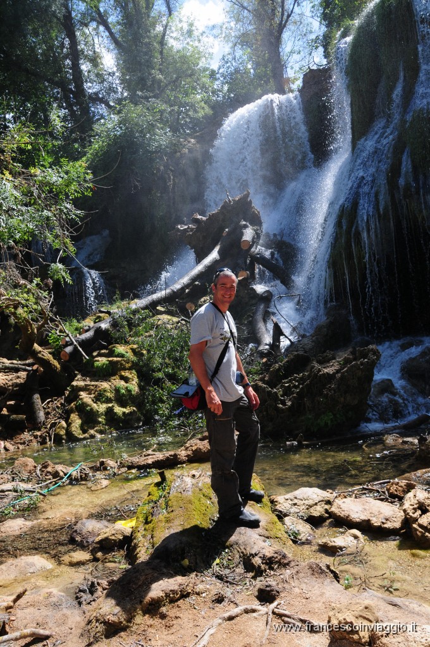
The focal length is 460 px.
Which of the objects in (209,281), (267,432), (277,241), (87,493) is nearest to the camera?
(87,493)

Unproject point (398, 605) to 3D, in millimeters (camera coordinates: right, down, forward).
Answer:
(848, 1308, 2143)

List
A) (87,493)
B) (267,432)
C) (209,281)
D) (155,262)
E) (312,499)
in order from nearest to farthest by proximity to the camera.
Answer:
(312,499) < (87,493) < (267,432) < (209,281) < (155,262)

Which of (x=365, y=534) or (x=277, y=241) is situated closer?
(x=365, y=534)

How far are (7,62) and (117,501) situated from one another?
2384 centimetres

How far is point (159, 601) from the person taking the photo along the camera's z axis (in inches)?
95.5

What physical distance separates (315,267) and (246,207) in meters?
2.96

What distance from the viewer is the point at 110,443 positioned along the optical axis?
311 inches

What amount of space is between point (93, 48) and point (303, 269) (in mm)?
22513

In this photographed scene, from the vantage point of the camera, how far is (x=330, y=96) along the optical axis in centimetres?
1850

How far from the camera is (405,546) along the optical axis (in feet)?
10.1

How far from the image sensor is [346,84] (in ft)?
50.4

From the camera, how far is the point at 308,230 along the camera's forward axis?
15.5 meters

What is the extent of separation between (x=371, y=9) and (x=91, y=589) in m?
15.4

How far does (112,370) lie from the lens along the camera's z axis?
9.95m

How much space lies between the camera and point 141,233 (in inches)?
836

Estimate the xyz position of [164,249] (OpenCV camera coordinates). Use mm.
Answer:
(-2268, -3311, 20609)

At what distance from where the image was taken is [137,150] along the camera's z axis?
20.3 meters

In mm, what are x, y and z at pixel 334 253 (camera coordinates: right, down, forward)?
(2913, -1698, 11242)

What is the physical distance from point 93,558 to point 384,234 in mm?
9160

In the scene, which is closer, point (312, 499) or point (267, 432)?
point (312, 499)

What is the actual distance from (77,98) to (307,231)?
16.3 metres

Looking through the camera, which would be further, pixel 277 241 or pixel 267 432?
pixel 277 241
